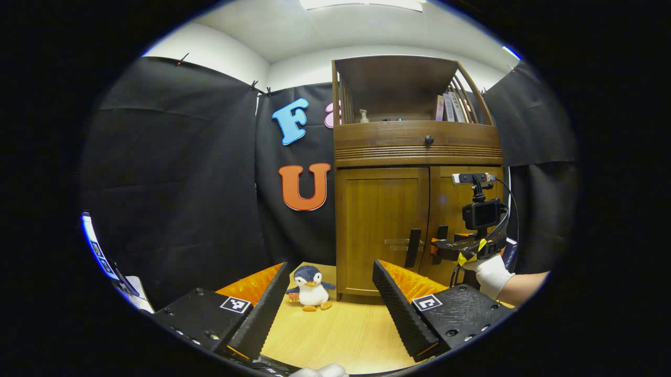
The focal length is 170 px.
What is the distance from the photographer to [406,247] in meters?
0.435

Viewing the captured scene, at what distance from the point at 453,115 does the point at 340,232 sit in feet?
2.310

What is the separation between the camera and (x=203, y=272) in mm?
523

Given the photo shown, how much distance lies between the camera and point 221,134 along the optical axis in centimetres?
68.6

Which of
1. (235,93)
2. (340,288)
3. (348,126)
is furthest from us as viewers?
(235,93)

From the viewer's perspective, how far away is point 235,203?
763 mm

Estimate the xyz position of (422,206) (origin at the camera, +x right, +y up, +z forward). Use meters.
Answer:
(0.245, -0.049, 0.415)

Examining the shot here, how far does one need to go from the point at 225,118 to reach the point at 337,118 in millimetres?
667

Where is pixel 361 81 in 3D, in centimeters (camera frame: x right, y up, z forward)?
(12.9, 58.5, 62.5)

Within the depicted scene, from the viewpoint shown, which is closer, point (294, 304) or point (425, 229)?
point (425, 229)

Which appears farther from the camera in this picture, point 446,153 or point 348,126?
point 348,126

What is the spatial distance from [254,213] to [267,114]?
0.710m

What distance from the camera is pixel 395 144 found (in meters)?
0.423

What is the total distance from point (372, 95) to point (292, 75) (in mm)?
740

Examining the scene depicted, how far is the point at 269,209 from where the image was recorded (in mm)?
959

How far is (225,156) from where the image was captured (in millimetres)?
717

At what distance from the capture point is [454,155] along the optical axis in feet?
1.212

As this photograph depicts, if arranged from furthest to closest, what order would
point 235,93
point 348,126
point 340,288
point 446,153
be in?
point 235,93
point 340,288
point 348,126
point 446,153

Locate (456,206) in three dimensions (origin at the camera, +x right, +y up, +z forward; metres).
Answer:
(0.349, -0.051, 0.385)

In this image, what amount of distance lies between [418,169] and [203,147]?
888 millimetres

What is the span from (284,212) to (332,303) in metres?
0.625

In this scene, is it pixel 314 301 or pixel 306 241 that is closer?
pixel 314 301

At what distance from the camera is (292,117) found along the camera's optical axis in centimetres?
92.0
